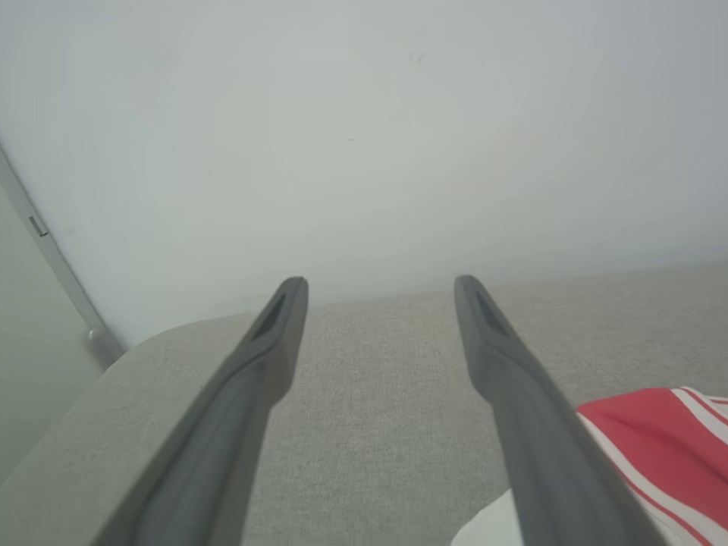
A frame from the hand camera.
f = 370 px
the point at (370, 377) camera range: 32 cm.
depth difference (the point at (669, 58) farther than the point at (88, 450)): 12 cm.
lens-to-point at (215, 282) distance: 69 cm.
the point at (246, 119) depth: 55 cm.
